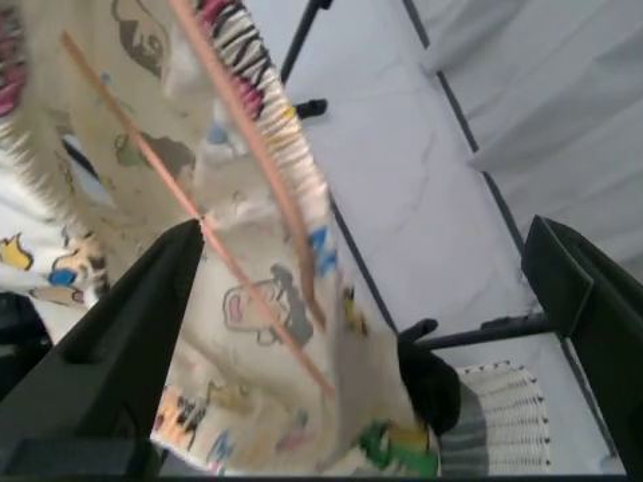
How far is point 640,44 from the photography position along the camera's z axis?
969mm

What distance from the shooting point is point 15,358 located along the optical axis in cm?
71.6

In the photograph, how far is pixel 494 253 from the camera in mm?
1391

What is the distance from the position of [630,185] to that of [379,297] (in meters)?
0.712

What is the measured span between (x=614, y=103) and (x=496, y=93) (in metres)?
0.377

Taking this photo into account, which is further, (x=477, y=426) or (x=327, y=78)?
(x=327, y=78)

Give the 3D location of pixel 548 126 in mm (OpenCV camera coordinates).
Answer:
(660, -333, 1237)

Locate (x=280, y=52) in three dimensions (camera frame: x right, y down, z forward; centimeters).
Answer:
(-12.4, -57.7, 132.9)

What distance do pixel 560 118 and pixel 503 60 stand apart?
0.885ft

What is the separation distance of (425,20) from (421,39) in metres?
0.062

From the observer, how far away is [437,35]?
1.494 m

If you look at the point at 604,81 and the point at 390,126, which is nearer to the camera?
the point at 604,81

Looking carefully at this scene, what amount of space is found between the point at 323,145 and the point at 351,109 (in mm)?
176

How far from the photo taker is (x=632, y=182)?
3.539 feet

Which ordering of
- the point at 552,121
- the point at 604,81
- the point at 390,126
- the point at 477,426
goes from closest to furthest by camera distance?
the point at 477,426, the point at 604,81, the point at 552,121, the point at 390,126

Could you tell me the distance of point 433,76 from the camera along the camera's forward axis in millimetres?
1517

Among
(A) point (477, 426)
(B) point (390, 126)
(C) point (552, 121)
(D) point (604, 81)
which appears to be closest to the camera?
(A) point (477, 426)

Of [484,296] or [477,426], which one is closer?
[477,426]

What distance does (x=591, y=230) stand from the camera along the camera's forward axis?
120.9 cm

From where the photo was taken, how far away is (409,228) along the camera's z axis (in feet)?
4.302

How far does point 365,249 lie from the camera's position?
4.053ft

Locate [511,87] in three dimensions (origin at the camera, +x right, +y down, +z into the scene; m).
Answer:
(0.588, -0.476, 1.324)

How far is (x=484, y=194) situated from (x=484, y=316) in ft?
1.354
